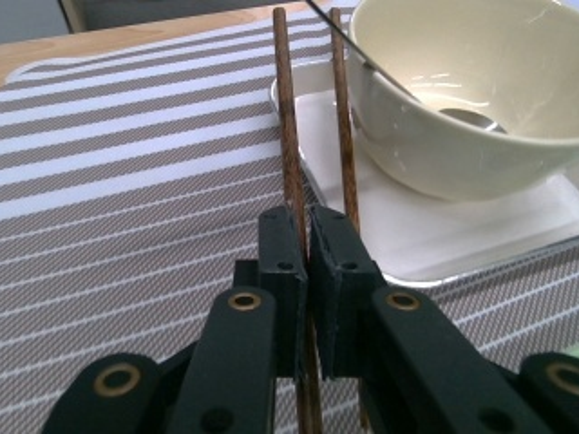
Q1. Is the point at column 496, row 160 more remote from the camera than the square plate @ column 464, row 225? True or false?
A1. False.

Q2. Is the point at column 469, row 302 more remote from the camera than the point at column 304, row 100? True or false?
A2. False.

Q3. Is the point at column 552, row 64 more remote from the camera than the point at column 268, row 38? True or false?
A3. False.

